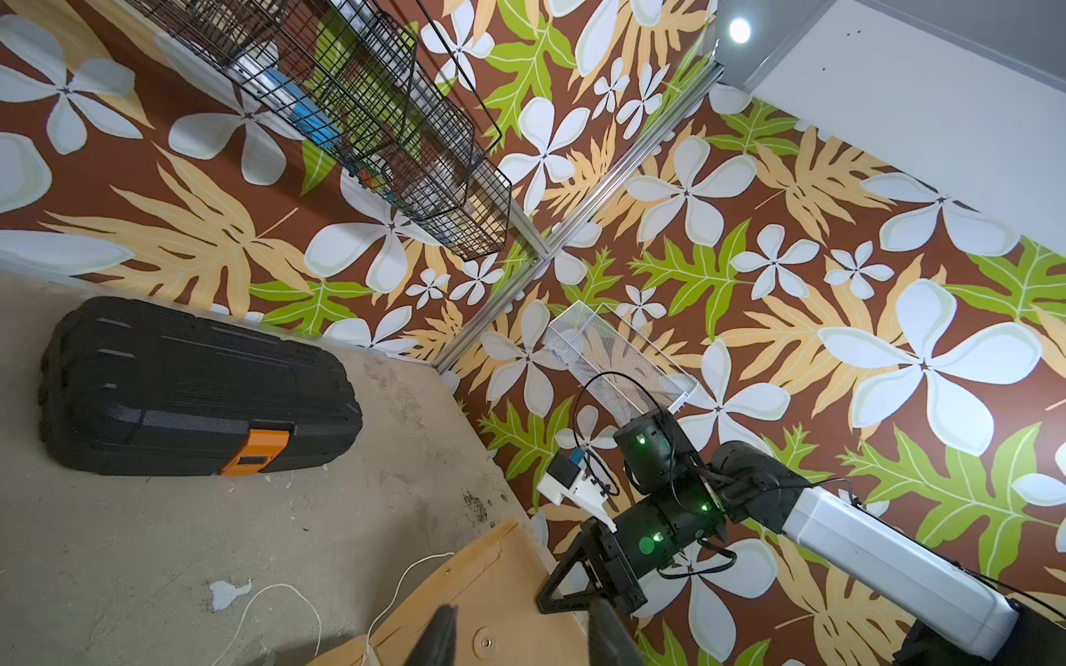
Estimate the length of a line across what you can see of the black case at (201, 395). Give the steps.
Real size ≈ 13.6 cm
Edge pixels: (194, 474), (208, 319)
Size in pixels = √((208 − 194)² + (474 − 319)²) = 156 px
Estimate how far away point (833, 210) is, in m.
0.698
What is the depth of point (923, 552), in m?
0.352
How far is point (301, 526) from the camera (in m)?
0.370
